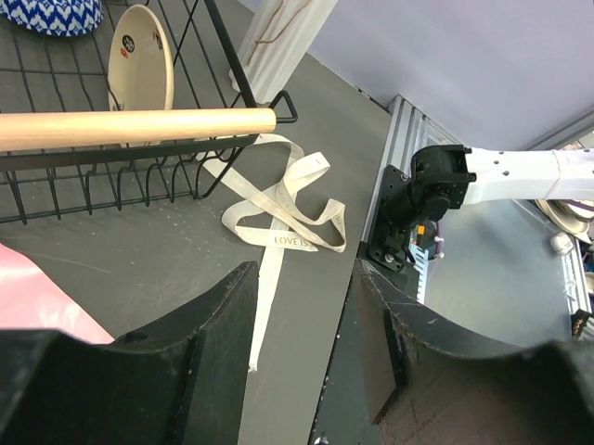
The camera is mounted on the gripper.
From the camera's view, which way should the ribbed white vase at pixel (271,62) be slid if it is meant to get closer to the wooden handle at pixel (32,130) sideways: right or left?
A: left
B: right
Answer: A
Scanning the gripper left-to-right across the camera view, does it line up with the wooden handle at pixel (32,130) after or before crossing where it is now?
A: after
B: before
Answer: B
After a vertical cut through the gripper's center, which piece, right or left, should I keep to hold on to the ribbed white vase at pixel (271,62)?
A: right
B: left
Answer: B
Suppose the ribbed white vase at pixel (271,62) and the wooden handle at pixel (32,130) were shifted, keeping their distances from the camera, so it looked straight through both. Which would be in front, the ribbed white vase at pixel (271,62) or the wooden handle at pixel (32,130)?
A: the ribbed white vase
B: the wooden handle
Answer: B
